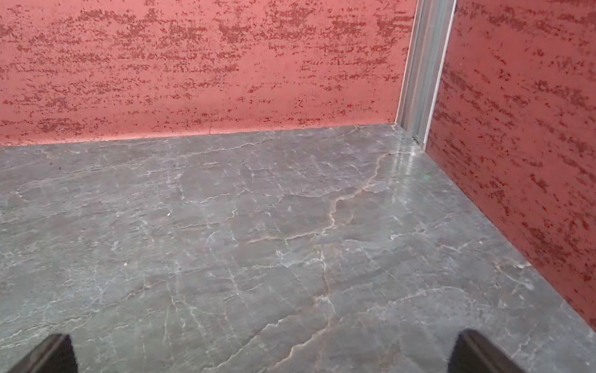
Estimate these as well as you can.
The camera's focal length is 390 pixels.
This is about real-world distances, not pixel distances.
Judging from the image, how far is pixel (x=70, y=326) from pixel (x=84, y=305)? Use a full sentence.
distance from pixel (x=70, y=326) to pixel (x=84, y=305) is roughly 1.7 cm
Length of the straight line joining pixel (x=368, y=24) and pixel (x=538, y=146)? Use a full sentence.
The distance from pixel (x=368, y=24) to pixel (x=538, y=146) is 22.5 cm.
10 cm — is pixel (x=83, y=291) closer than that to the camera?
No.
